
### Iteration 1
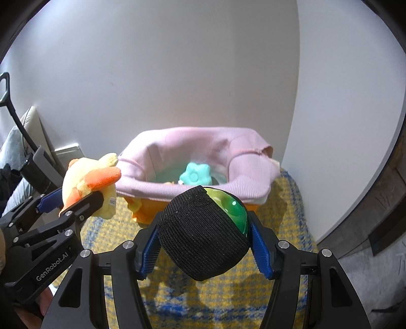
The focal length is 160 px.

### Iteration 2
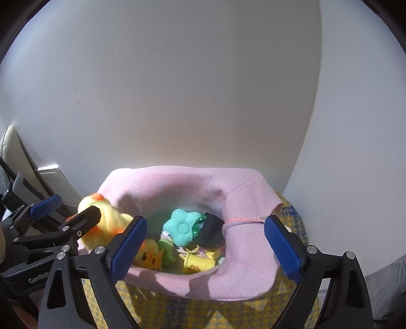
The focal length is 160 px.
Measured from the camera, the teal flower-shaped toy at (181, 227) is 28 cm away.
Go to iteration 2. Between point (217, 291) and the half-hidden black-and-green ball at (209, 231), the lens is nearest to point (217, 291).
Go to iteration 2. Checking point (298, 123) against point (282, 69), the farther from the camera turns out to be point (298, 123).
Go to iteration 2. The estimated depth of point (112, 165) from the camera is 42 cm.
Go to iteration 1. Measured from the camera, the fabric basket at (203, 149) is 36 cm away.
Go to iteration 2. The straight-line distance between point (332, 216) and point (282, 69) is 30 cm.
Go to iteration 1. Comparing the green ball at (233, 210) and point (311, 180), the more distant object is point (311, 180).
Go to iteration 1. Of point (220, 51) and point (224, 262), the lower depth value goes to point (224, 262).
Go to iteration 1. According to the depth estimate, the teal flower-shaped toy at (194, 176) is 36 cm from the camera.
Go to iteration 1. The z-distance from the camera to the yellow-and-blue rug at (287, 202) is 35 cm.
